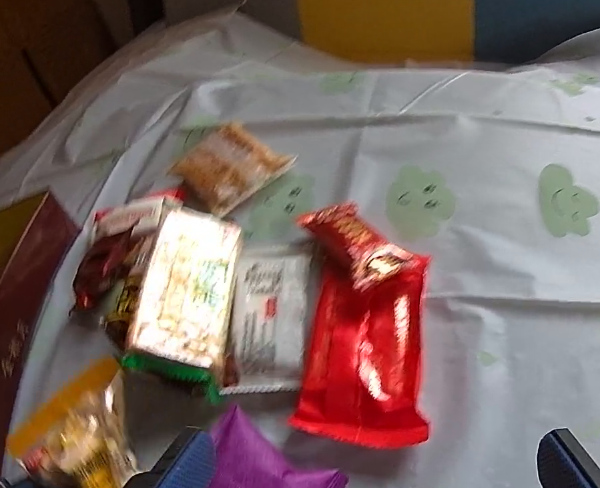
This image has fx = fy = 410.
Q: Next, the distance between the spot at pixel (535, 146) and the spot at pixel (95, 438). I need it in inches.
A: 13.1 inches
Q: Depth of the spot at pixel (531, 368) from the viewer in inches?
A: 6.6 inches
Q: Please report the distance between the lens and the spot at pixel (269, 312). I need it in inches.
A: 8.4 inches
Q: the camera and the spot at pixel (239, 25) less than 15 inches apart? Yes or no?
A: no
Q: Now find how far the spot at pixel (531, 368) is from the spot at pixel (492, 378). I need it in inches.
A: 0.8 inches
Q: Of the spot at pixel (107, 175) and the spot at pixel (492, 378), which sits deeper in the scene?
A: the spot at pixel (107, 175)
